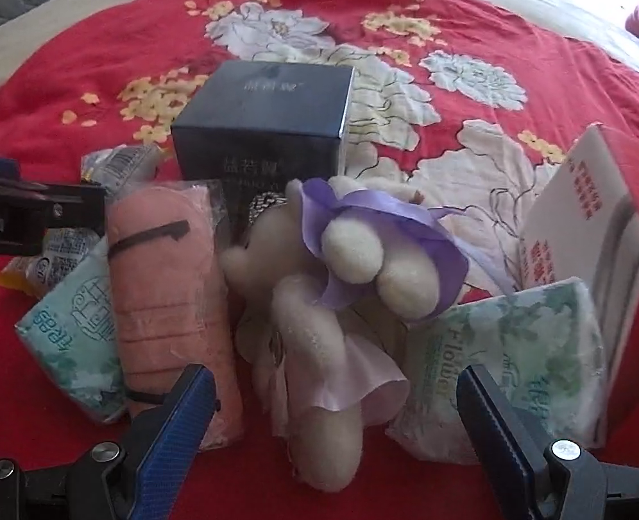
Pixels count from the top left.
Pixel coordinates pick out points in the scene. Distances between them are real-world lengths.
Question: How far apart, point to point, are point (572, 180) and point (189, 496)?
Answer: 199 millimeters

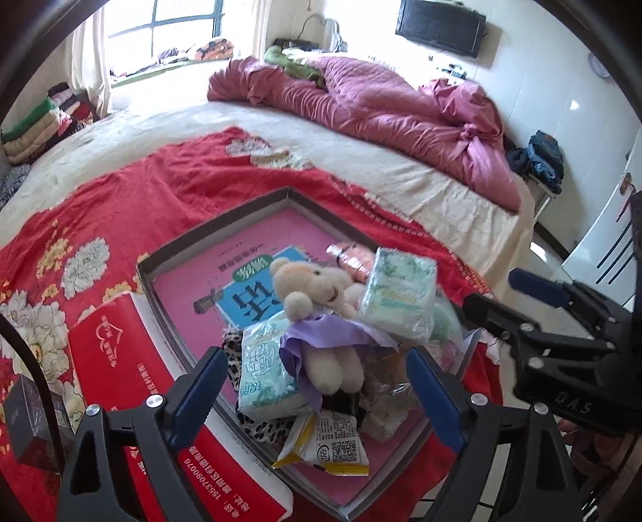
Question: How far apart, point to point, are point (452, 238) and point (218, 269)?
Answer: 350 millimeters

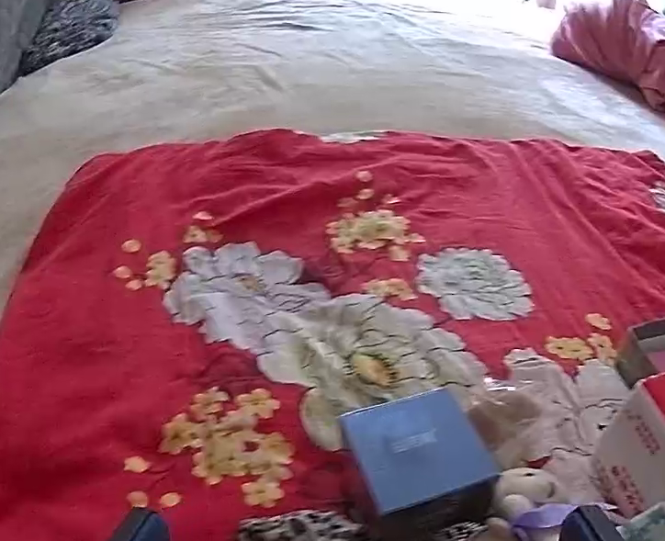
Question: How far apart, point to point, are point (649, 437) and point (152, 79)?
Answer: 939 millimeters

